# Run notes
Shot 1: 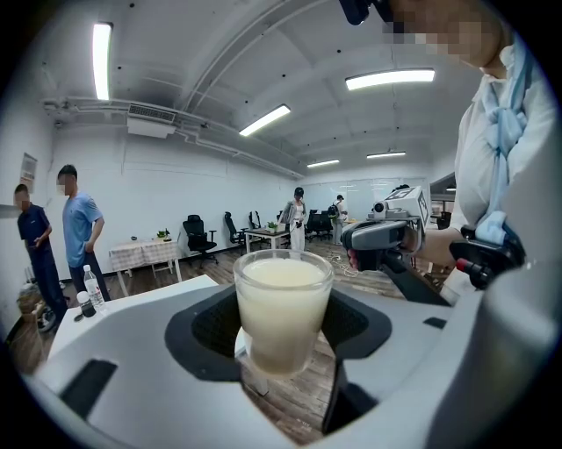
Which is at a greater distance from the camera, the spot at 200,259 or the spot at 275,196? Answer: The spot at 275,196 is the more distant one.
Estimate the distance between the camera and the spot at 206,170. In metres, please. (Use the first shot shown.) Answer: Depth: 3.03 metres.
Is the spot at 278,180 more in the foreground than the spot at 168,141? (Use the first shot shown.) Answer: no
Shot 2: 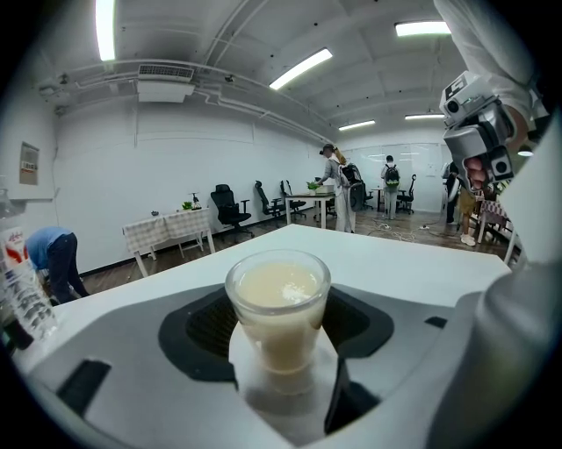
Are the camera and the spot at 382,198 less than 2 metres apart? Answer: no
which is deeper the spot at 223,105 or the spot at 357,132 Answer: The farther one is the spot at 357,132.
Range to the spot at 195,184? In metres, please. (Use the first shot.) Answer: 2.87 metres from the camera.
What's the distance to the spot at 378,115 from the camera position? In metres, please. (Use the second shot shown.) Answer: Roughly 3.31 metres from the viewpoint.
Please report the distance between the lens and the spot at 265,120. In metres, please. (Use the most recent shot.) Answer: I'd say 3.15 metres.
